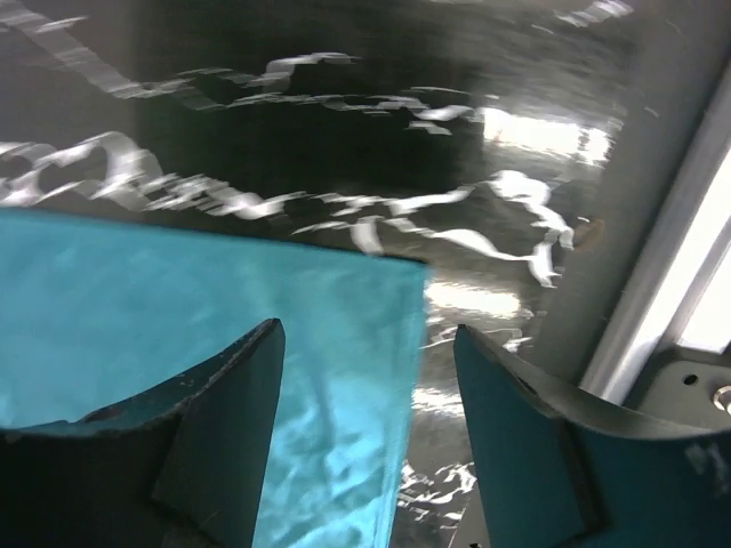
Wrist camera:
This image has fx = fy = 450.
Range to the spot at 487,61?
~15.6 centimeters

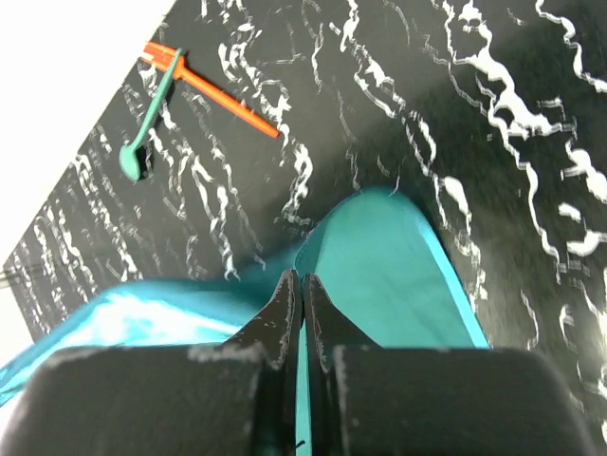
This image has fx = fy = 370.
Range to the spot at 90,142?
~49.8 centimeters

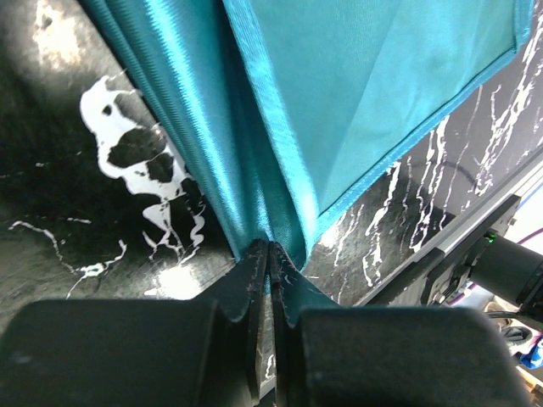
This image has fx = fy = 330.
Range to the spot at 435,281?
~33.2 centimeters

